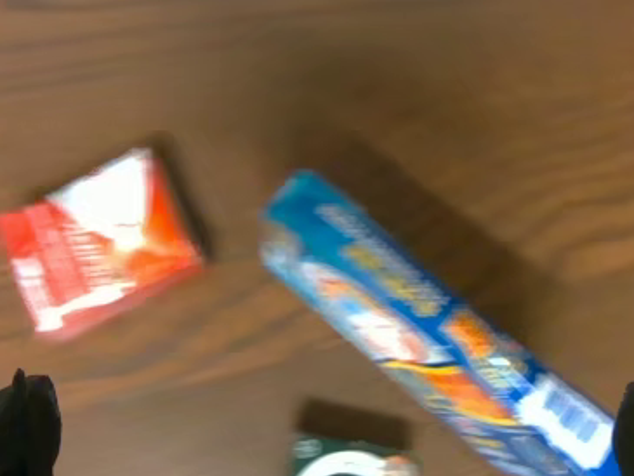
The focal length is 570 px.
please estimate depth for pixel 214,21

35.6 centimeters

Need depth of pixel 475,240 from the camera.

32.8 centimeters

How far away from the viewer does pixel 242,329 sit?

31.3 centimeters

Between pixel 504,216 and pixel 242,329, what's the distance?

16.6 centimeters

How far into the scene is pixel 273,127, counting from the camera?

34.1 centimeters

